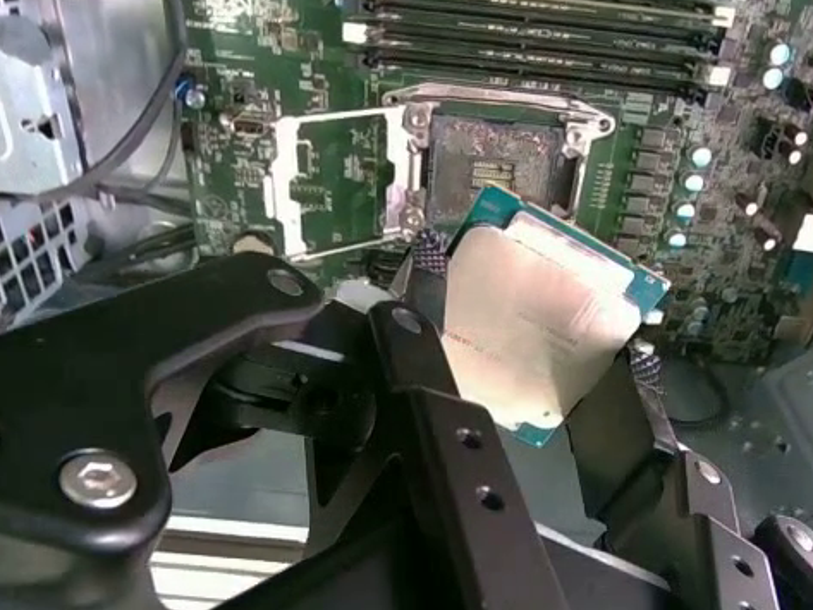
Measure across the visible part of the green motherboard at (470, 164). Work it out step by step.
Real size ≈ 28.4 cm
Edges: (189, 164), (806, 164)
Apparent size = 806 - 189 = 617 px
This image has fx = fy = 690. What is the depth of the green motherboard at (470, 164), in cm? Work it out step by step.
Distance from the camera = focal length * real size / apparent size = 690 * 28.4 / 617 = 31.8 cm
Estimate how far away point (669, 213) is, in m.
0.33
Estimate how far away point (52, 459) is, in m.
0.06
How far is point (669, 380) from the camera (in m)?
0.36
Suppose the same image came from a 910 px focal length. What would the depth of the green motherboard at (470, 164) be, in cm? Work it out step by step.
Distance from the camera = focal length * real size / apparent size = 910 * 28.4 / 617 = 41.9 cm
